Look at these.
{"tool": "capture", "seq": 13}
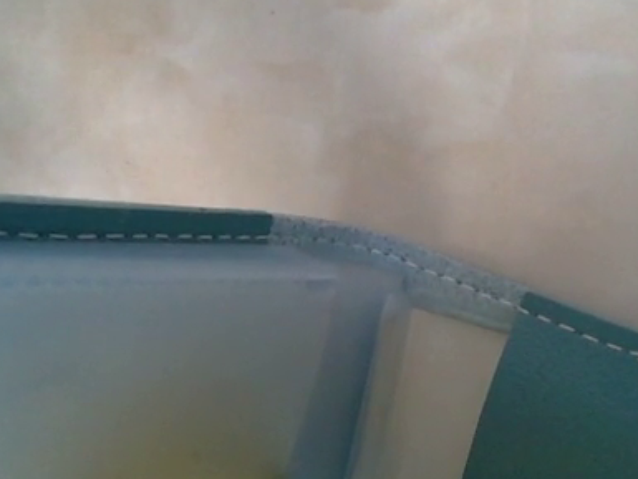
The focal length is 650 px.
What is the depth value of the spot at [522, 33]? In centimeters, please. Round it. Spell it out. nine centimetres
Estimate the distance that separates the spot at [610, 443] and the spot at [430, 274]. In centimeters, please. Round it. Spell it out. three centimetres
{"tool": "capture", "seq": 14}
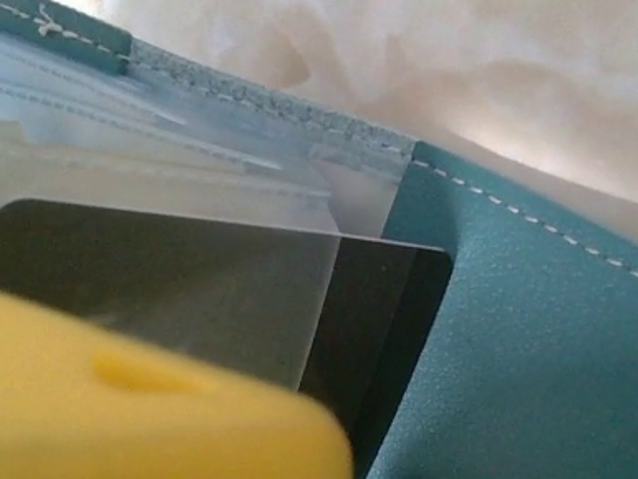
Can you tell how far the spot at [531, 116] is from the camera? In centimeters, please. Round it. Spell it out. eight centimetres
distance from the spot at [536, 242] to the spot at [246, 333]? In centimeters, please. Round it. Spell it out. four centimetres
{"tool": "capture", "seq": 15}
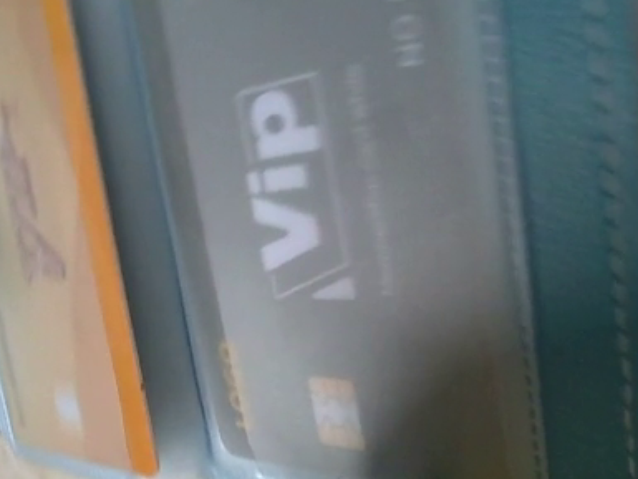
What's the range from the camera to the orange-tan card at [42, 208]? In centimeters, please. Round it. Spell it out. twelve centimetres
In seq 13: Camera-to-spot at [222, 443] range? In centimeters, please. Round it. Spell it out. eight centimetres
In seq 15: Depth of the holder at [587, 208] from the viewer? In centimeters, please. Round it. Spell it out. seven centimetres
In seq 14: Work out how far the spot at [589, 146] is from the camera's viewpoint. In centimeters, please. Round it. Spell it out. eight centimetres
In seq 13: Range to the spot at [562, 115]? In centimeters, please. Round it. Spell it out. eight centimetres
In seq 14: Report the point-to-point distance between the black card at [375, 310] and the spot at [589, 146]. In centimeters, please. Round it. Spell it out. three centimetres
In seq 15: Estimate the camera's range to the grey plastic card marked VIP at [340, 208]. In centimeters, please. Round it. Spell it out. nine centimetres
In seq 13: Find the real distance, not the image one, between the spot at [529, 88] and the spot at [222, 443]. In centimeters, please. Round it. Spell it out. six centimetres
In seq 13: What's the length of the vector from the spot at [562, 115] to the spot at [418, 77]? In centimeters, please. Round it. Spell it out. two centimetres
